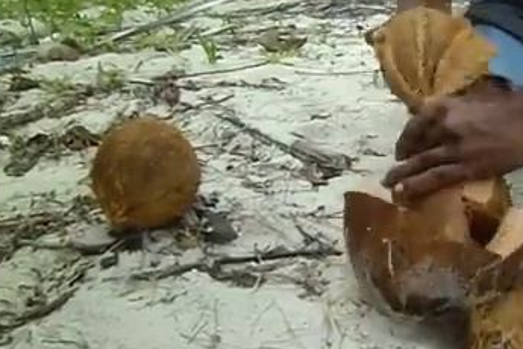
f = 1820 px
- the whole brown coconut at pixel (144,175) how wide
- 0.4 feet
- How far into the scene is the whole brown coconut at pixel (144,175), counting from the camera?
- 6.8 feet
